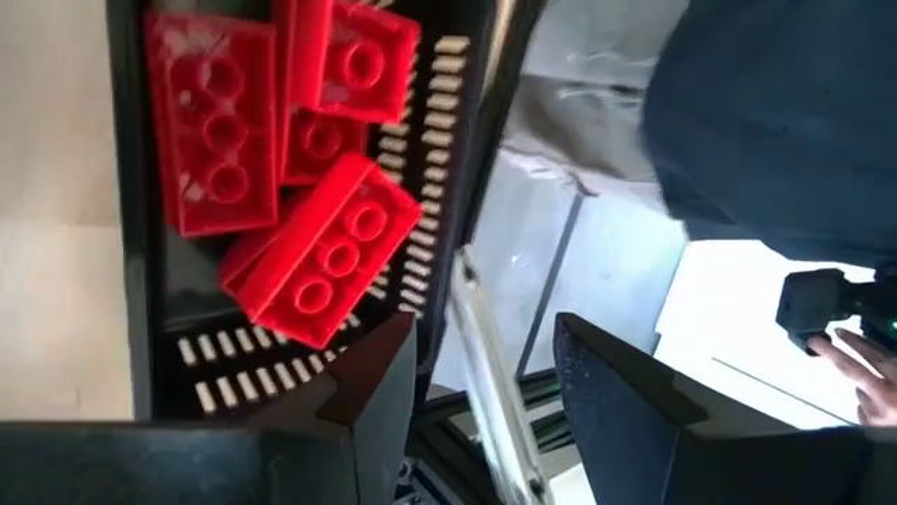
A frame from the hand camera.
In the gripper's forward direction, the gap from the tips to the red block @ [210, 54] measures 3 centimeters.
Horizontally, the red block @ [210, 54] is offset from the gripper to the left.
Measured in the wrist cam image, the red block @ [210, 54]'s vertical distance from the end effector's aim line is 6 centimeters up.
